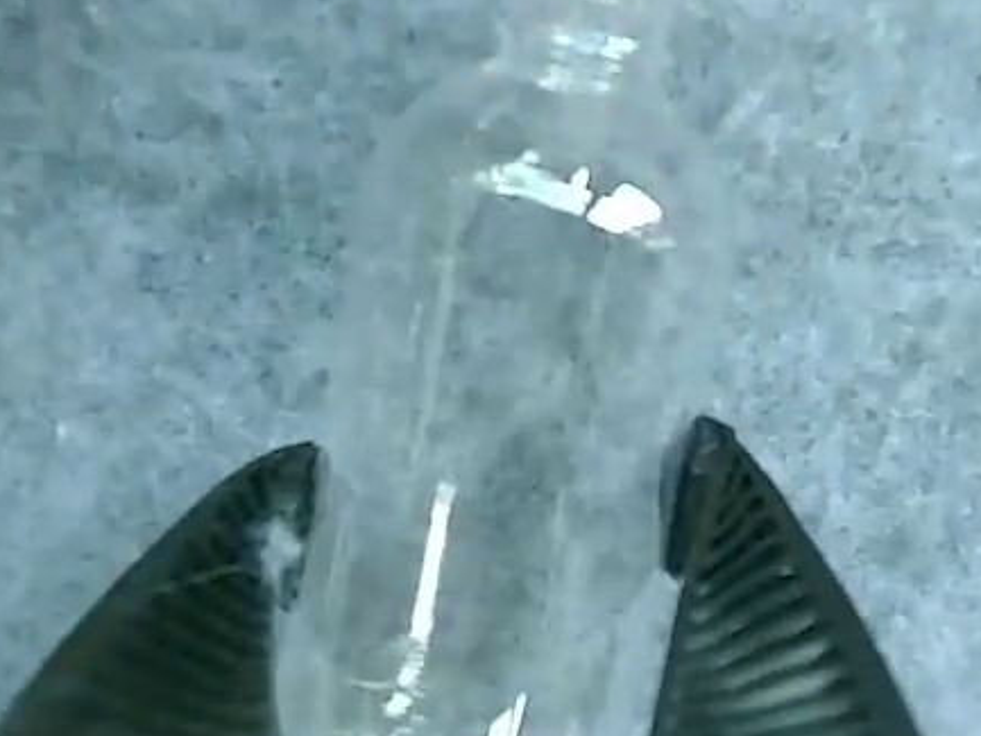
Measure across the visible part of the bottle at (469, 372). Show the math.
Physical size: about 4.6 cm
Edge pixels: (340, 352), (691, 407)
Size in the image = sqrt((691 - 340)^2 + (407 - 352)^2) = 355 px
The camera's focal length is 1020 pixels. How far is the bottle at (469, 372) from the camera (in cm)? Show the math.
Distance = focal length * physical size / size in the image = 1020 * 4.6 / 355 = 13.2 cm
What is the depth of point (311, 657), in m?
0.13
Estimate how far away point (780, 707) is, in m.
0.08
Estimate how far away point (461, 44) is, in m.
0.13
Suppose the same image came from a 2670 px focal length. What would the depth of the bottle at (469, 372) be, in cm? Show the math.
Distance = focal length * physical size / size in the image = 2670 * 4.6 / 355 = 34.6 cm
